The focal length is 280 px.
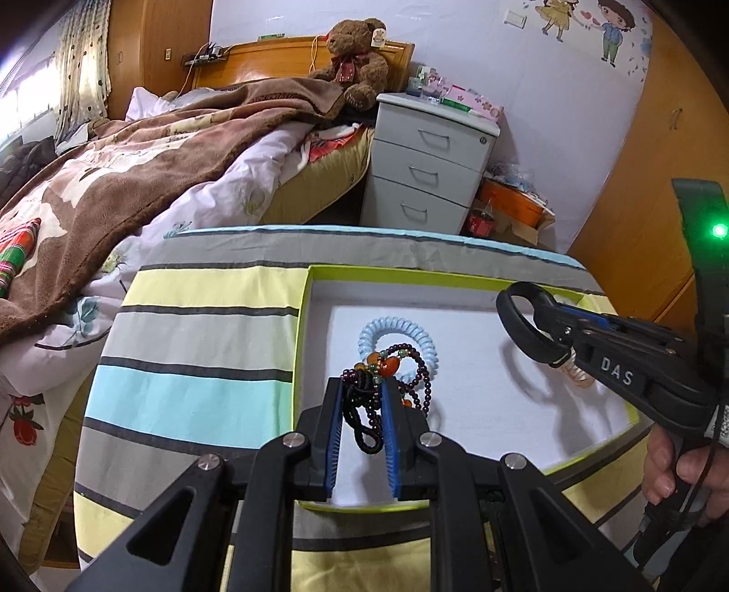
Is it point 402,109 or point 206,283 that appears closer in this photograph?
point 206,283

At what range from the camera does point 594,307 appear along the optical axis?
0.27 meters

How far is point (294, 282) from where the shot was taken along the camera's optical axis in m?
0.22

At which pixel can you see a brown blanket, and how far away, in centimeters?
(159, 150), 55.5 centimeters

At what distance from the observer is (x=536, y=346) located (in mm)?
148

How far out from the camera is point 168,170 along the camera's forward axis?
469 millimetres

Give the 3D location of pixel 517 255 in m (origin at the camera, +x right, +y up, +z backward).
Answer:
(0.195, 0.073, -0.304)

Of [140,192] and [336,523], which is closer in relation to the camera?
[336,523]

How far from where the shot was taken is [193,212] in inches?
14.24

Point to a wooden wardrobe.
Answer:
(646, 181)

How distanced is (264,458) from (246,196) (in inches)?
19.22

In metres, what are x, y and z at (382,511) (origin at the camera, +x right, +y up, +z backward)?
(0.009, -0.085, -0.098)

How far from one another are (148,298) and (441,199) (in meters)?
0.92

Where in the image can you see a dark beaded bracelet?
(375, 418)

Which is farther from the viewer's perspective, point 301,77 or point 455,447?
point 301,77

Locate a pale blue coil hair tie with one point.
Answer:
(401,329)

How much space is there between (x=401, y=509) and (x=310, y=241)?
22.9cm

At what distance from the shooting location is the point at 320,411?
0.309 ft

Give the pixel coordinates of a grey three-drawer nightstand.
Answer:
(428, 164)

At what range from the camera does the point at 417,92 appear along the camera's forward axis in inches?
31.57

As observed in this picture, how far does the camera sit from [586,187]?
91.5cm

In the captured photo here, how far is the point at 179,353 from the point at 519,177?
132.4 centimetres
